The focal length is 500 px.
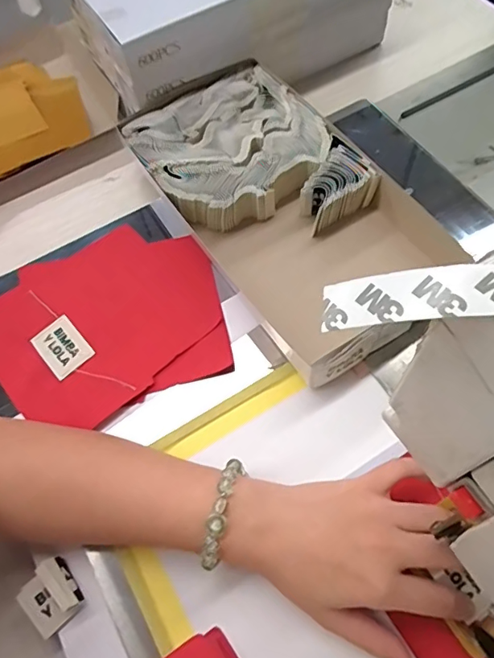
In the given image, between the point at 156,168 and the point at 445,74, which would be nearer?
the point at 156,168

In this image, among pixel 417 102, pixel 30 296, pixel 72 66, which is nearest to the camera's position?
pixel 30 296

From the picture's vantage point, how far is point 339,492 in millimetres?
311

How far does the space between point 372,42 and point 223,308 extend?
1.277ft

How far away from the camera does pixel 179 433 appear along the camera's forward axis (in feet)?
1.209

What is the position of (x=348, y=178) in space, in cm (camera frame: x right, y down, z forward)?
(8.7, -12.9, 42.7)

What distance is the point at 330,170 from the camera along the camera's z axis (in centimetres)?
43.3

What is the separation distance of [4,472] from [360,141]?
16.56 inches

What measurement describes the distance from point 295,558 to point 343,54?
529 mm

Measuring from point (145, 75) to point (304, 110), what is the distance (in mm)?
152

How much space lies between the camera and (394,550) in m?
0.279

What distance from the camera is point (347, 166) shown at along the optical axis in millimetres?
433

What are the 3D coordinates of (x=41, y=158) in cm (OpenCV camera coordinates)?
(-21.0, -17.4, 50.8)

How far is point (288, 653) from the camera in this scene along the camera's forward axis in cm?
30.6

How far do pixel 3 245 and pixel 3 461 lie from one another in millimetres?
264

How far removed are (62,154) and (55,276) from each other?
15.5 centimetres

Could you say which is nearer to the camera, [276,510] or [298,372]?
[276,510]

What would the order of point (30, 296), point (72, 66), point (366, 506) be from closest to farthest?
1. point (366, 506)
2. point (30, 296)
3. point (72, 66)

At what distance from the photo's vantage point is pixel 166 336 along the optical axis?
1.330ft

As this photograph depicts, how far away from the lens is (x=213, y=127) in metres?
0.471

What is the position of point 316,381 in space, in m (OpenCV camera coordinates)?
(0.051, 0.039, 0.367)

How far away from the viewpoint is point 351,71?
573 mm

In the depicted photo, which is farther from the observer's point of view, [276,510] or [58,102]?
[58,102]
